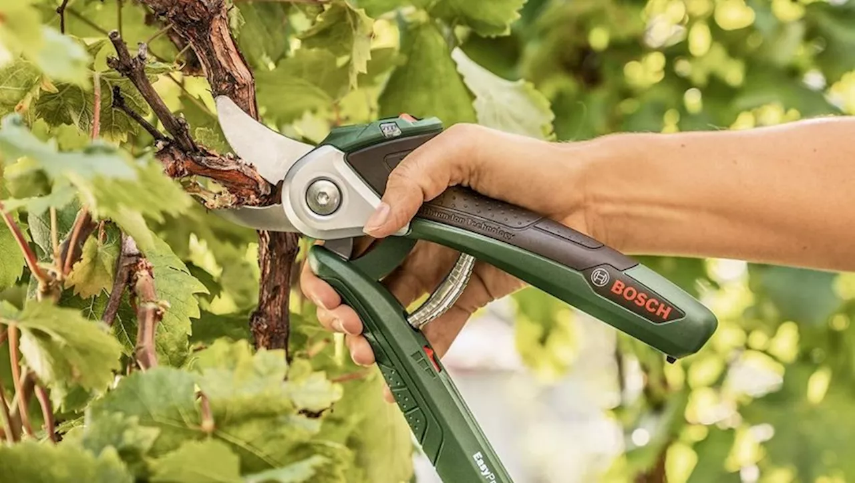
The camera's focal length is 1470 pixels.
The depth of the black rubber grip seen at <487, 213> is 68 cm.
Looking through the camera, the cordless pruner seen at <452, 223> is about 68 cm away.
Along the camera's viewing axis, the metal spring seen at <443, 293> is 70 cm out.
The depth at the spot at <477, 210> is 68 cm.
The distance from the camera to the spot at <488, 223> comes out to 68 cm.
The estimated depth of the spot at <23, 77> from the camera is 61 cm.
